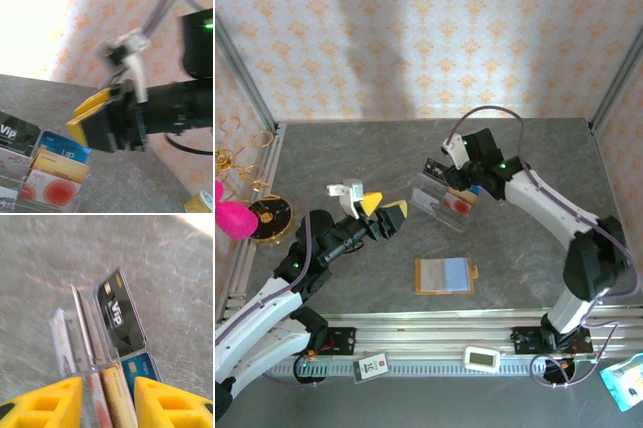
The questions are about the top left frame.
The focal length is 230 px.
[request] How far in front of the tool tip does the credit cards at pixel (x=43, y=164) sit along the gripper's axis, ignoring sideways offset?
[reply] 22.4 cm.
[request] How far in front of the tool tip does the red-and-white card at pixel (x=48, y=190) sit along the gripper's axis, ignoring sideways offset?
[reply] 21.3 cm.
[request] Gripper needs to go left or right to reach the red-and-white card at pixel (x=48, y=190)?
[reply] Left.
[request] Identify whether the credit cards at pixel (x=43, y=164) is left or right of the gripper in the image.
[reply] Left.
